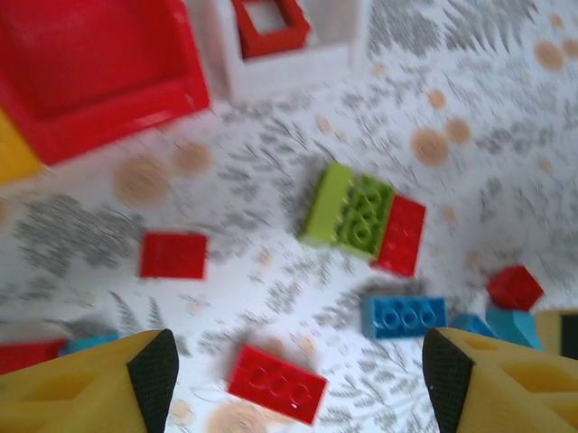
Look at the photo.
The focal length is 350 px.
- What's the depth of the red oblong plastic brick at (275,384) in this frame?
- 0.238 m.
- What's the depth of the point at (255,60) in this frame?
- 0.261 m.
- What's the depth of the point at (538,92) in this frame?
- 0.389 m.
